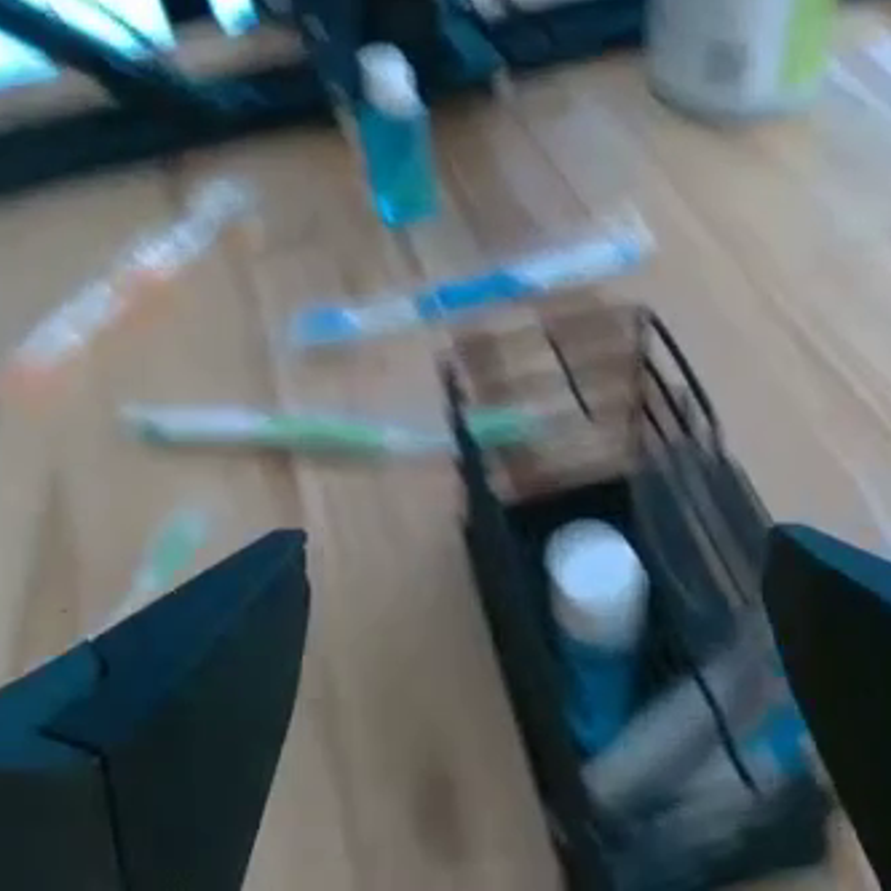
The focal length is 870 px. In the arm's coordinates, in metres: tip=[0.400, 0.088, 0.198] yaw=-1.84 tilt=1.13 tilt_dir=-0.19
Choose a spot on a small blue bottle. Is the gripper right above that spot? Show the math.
Small blue bottle: at (394, 148)
Spot straight below the gripper: below the image
Offset right in the image ≈ -0.074 m
Offset up in the image ≈ 0.358 m
Image right, in the arm's axes = (cos(yaw), sin(yaw)) = (cos(-1.84), sin(-1.84)) = (-0.266, -0.964)
Image up, in the arm's axes = (-sin(yaw), cos(yaw)) = (0.964, -0.266)
Move = offset right · image right + offset up · image up = -0.074 · (-0.266, -0.964) + 0.358 · (0.964, -0.266) = (0.365, -0.024) m
Goal = tip + move = (0.400, 0.088) + (0.365, -0.024) = (0.765, 0.064) m
Length of the move = √(0.365² + (-0.024)²) = 0.366 m
Lined up (within 0.02 m)? 0.366 ≥ 0.02, so no
